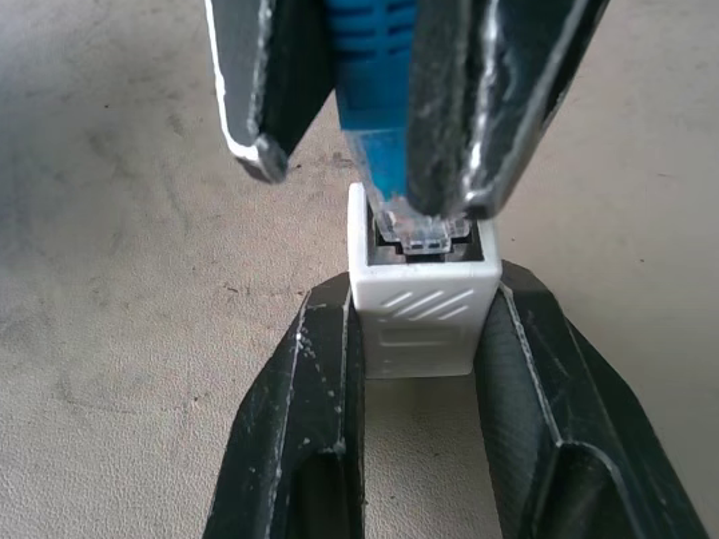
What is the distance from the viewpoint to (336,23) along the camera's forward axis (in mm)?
57

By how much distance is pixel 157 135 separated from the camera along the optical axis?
0.135 metres

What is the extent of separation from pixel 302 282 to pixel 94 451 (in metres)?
0.049

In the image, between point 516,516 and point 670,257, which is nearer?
point 516,516

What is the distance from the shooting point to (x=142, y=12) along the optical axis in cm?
16.3

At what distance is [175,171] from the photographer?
12.8 cm

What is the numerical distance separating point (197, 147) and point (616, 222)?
0.335ft

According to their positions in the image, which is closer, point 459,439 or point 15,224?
point 459,439

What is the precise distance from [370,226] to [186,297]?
0.158 ft

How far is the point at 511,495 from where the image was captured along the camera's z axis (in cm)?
6.9

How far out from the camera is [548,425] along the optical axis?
6.1cm

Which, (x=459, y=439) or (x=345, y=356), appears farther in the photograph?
(x=459, y=439)

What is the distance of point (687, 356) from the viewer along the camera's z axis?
0.327 ft

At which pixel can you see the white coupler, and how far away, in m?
[420,312], 0.083 m

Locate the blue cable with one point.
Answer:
(366,43)

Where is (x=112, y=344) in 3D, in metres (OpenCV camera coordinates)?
(-0.049, 0.015, 0.104)

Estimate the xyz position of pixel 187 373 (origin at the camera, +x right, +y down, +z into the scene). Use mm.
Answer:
(-33, 20, 101)

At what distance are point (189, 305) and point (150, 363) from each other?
1.4 centimetres

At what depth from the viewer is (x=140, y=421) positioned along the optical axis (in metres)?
0.096
